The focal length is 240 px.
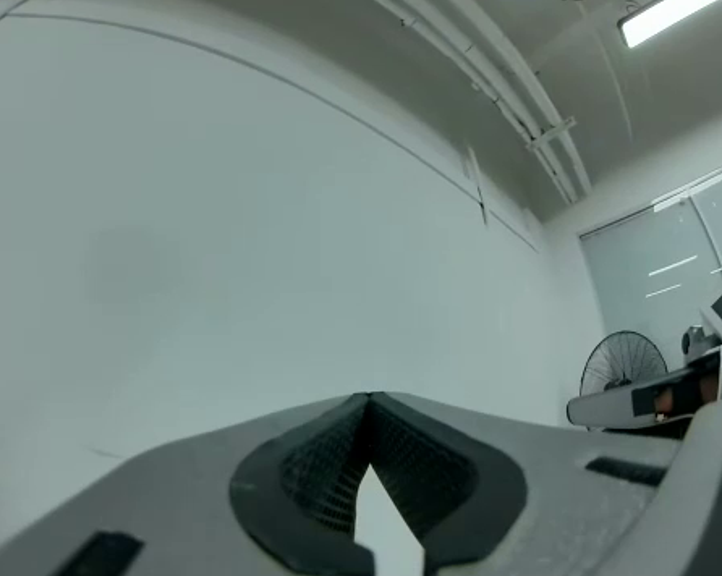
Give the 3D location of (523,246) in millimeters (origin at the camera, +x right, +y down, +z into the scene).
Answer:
(1112, -271, 1475)

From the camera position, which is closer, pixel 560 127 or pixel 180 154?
pixel 180 154

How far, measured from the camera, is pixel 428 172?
3.303ft

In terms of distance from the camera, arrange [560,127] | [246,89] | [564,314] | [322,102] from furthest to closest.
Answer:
[564,314] → [560,127] → [322,102] → [246,89]

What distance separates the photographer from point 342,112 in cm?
79.5

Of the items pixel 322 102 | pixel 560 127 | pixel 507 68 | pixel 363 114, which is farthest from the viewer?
pixel 560 127

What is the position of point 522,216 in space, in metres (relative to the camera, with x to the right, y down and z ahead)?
(1.255, -0.548, 1.651)

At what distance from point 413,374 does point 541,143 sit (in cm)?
176.8

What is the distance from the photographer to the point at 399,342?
2.203 ft

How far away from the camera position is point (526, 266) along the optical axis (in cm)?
141.8

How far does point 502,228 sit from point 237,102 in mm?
1454

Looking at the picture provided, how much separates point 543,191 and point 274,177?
104.60 inches

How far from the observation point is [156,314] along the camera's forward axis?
375 millimetres

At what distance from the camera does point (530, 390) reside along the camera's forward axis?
1054mm

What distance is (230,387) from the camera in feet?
1.385

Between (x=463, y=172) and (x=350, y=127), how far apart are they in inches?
31.92

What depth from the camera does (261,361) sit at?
467 millimetres

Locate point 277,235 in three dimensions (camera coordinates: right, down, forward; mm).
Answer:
(-196, -123, 549)

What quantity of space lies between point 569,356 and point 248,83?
254.7cm

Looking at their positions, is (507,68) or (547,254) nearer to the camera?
(507,68)

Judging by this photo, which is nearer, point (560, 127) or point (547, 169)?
point (560, 127)

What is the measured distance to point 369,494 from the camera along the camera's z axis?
50.2cm

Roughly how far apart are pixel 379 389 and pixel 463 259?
2.127 feet
